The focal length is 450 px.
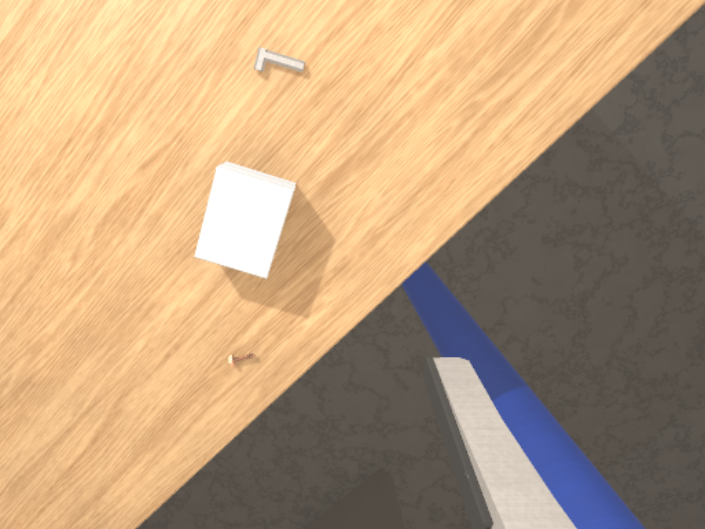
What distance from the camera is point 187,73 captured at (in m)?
0.306

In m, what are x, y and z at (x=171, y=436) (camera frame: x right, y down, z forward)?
(-0.170, 0.159, 0.397)

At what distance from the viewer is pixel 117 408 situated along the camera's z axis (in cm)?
38.3

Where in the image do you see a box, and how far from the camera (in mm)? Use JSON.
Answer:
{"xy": [243, 219], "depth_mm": 303}

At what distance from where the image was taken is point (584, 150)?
127.6 centimetres

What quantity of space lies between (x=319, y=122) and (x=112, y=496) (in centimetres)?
40.1

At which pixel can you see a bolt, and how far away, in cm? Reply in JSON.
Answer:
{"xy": [239, 359], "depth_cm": 37.2}

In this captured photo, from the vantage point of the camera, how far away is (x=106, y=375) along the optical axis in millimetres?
372

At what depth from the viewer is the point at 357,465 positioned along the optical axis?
1529 mm

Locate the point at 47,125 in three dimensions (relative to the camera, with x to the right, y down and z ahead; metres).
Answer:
(-0.229, -0.104, 0.305)

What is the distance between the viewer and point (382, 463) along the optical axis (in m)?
1.536

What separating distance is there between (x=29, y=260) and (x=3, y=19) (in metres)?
0.178

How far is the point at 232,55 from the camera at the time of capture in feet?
1.004

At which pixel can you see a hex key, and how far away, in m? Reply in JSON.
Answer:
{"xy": [276, 59], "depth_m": 0.305}

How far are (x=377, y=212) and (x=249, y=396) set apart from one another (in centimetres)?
19.6

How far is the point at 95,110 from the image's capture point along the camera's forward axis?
306 millimetres
